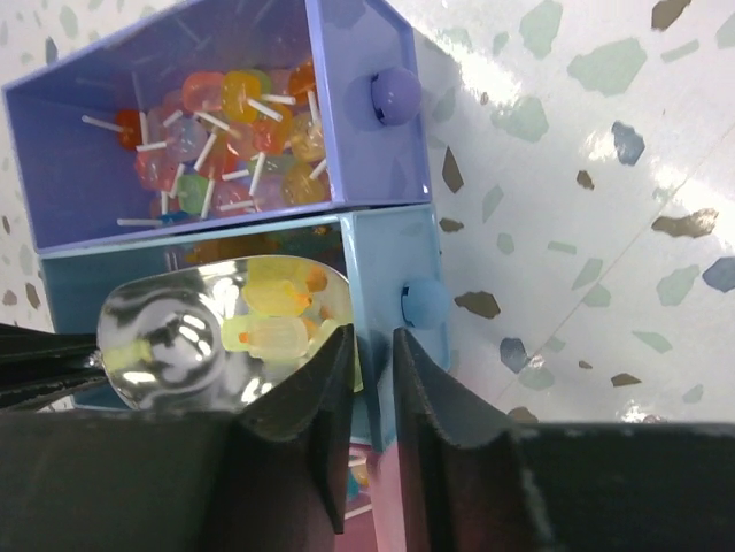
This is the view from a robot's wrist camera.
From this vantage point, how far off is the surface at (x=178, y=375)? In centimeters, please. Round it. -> 17 cm
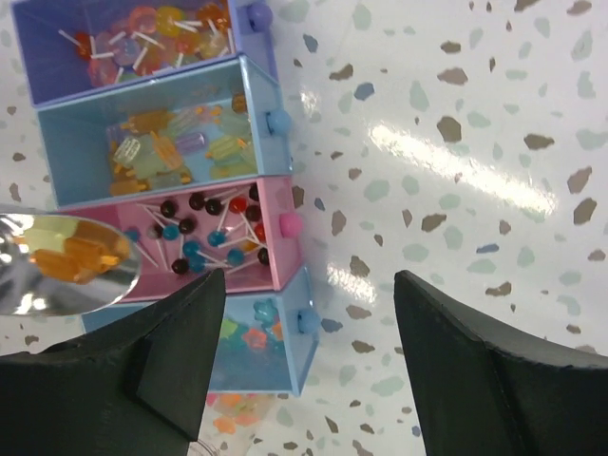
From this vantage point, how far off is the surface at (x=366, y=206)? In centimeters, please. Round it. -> 30 cm
